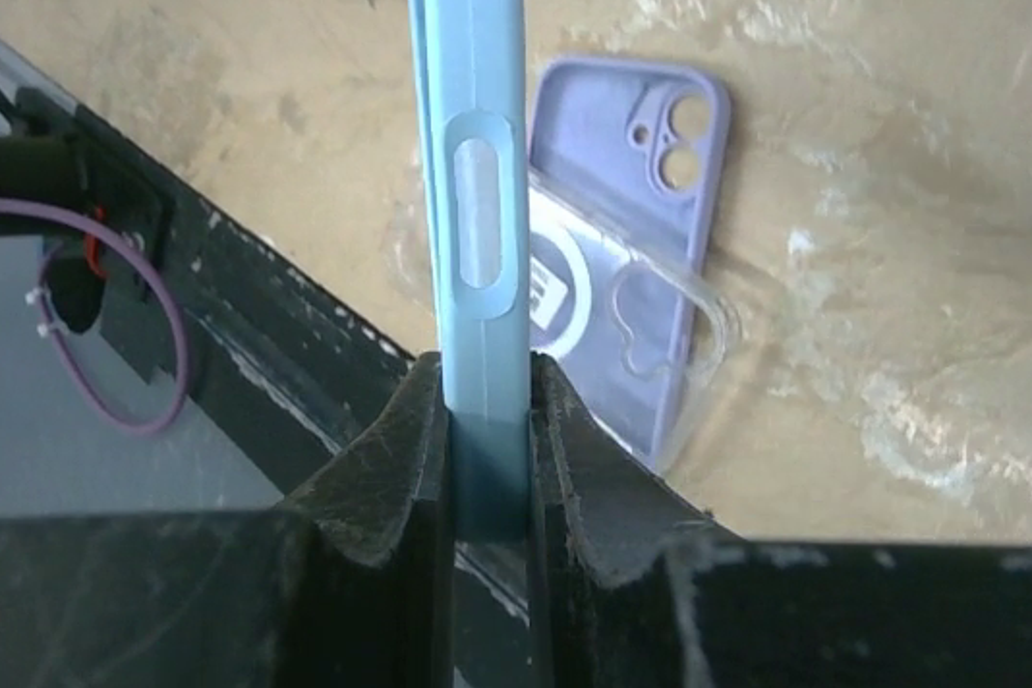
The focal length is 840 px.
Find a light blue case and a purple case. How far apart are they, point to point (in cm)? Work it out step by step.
Light blue case: pixel (453, 47), depth ≈ 10.0 cm
Purple case: pixel (613, 138), depth ≈ 30.4 cm
Difference in the image plane ≈ 5.1 cm
Depth difference = 30.4 - 10.0 = 20.4 cm
Straight-line distance = sqrt(difference in the image plane^2 + depth difference^2) = sqrt(5.1^2 + 20.4^2) = 21.0 cm
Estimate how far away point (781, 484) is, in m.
0.280
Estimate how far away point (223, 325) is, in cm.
46.5
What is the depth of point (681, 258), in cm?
29.1
